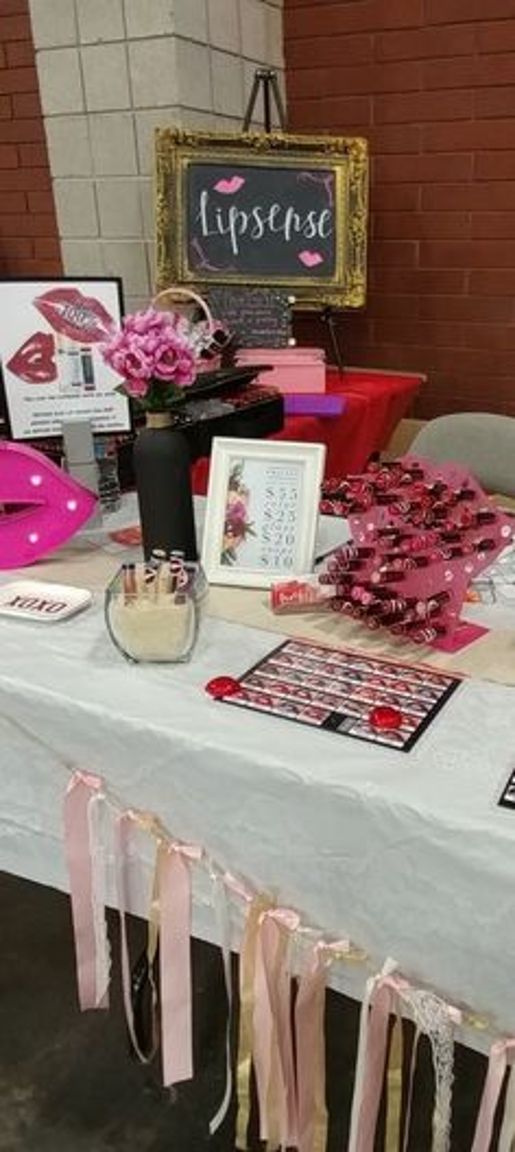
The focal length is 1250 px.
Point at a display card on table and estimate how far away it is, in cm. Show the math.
Location: (345, 692)
Opposite edges: (234, 681), (441, 705)
Size in the image = √((441 - 234)² + (705 - 681)²) = 208 px
Real size ≈ 31.7 cm
Distance from the camera = focal length · real size / size in the image = 1250 · 31.7 / 208 = 190.5 cm
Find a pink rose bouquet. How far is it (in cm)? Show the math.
Location: (153, 358)
Opposite edges: (151, 411), (156, 308)
Size in the image = √((156 - 151)² + (411 - 308)²) = 103 px
Real size ≈ 17.6 cm
Distance from the camera = focal length · real size / size in the image = 1250 · 17.6 / 103 = 213.6 cm
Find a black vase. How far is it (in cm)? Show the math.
Location: (164, 487)
Opposite edges: (156, 413), (171, 550)
Size in the image = √((171 - 156)² + (550 - 413)²) = 138 px
Real size ≈ 24.9 cm
Distance from the camera = focal length · real size / size in the image = 1250 · 24.9 / 138 = 225.5 cm
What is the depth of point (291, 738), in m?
1.796
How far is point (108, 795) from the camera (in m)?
1.956
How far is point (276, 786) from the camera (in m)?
1.755
